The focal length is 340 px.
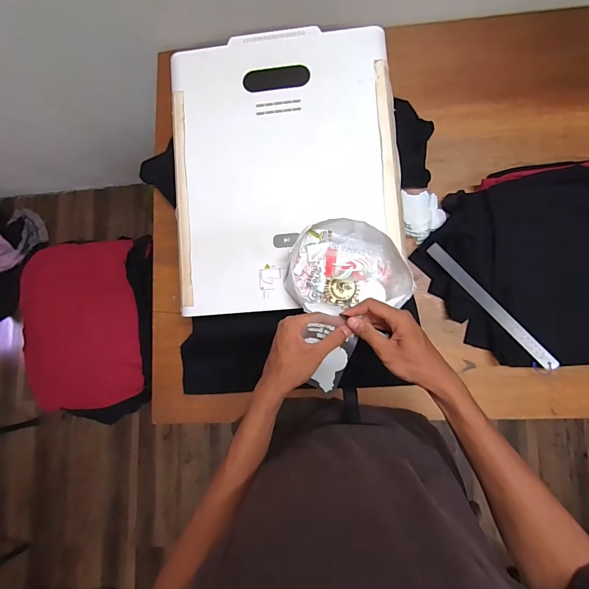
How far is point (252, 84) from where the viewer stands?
0.629 meters

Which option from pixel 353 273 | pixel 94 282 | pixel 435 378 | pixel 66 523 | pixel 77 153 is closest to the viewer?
pixel 435 378

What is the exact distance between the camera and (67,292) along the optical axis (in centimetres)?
99.2

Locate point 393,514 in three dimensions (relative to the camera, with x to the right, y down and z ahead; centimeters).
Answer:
(8.2, 18.4, 28.5)

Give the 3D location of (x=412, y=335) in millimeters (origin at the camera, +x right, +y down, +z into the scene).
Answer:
(145, 51, 420)

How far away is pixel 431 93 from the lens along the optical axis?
0.758 metres

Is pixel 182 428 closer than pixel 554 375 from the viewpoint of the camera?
No

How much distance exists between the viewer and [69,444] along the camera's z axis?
1.549 m

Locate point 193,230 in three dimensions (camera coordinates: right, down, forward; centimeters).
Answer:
(-18.4, -11.7, 61.9)

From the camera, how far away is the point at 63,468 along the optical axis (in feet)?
5.046

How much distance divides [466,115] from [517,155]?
0.461ft

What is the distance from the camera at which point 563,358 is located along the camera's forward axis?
72.4 centimetres

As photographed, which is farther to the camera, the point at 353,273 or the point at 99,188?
the point at 99,188

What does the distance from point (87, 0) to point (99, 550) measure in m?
2.476

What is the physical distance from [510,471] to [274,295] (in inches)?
15.74

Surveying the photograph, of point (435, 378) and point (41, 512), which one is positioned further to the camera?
point (41, 512)

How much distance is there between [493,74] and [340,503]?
0.907 m

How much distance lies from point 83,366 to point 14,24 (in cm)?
154.4

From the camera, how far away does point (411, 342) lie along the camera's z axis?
1.371ft

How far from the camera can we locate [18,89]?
1579mm

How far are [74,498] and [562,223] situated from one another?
6.688 ft

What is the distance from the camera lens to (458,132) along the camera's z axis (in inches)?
29.66

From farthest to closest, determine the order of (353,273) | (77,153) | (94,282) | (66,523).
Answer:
(77,153)
(66,523)
(94,282)
(353,273)
